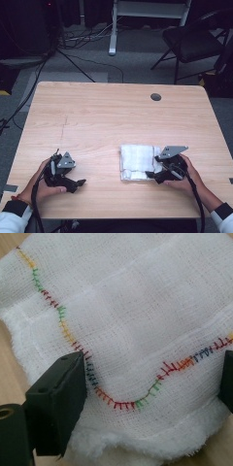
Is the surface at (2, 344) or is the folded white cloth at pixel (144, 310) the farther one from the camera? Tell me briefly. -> The surface at (2, 344), I'd say.
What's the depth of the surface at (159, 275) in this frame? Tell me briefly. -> Around 10.2 centimeters.
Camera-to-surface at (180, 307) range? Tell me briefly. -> Close to 9.6 centimeters.
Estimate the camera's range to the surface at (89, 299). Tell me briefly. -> The surface at (89, 299) sits about 10.5 centimeters away.
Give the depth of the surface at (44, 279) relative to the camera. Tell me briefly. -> Roughly 11.5 centimeters.
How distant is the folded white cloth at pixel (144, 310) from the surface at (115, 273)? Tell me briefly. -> I get 2.6 centimeters.
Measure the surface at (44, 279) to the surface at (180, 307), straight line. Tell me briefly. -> I get 7.3 centimeters.
